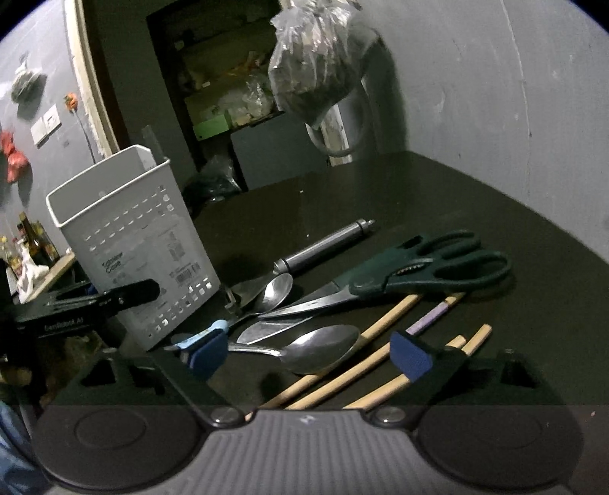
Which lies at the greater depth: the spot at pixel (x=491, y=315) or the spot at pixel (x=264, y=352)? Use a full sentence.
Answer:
Between the spot at pixel (x=491, y=315) and the spot at pixel (x=264, y=352), the one lying at greater depth is the spot at pixel (x=264, y=352).
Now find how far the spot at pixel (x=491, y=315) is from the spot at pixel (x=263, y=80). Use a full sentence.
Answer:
The real-world distance between the spot at pixel (x=263, y=80) and the spot at pixel (x=491, y=315) is approximately 82.0 inches.
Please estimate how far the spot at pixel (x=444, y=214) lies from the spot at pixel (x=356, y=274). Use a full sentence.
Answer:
The estimated distance from the spot at pixel (x=356, y=274) to the spot at pixel (x=444, y=214) is 5.8 inches.
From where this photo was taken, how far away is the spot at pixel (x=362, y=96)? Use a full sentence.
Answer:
The spot at pixel (x=362, y=96) lies at roughly 25.1 inches from the camera.
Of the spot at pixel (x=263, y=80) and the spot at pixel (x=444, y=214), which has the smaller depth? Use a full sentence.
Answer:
Measured from the camera, the closer of the spot at pixel (x=263, y=80) and the spot at pixel (x=444, y=214) is the spot at pixel (x=444, y=214).
